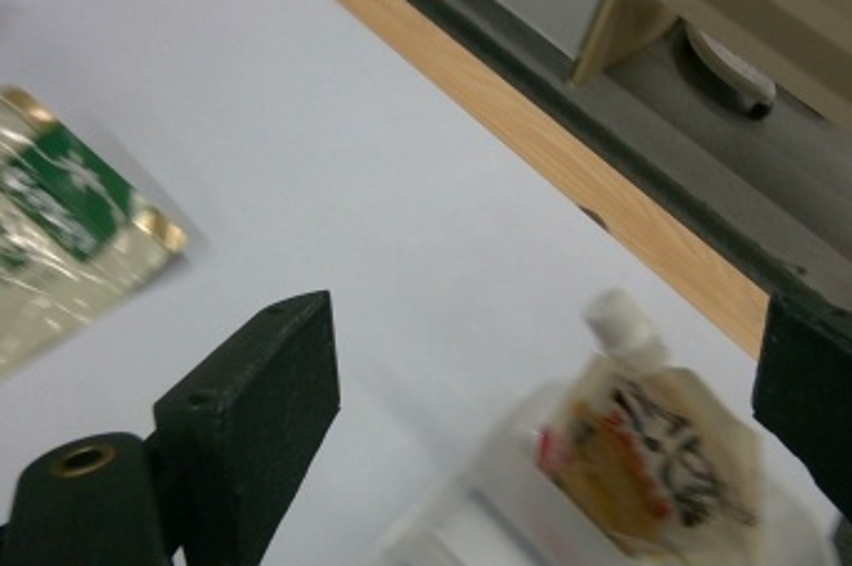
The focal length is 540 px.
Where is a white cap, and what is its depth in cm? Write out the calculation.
Location: (624, 328)
Endpoints: (596, 298), (655, 371)
Span in pixels = sqrt((655 - 596)^2 + (371 - 298)^2) = 94 px
True span: about 3.1 cm
Distance = focal length * true span / span in pixels = 540 * 3.1 / 94 = 17.8 cm
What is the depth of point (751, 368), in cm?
38.5
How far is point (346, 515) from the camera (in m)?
0.266
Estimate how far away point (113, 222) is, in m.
0.297
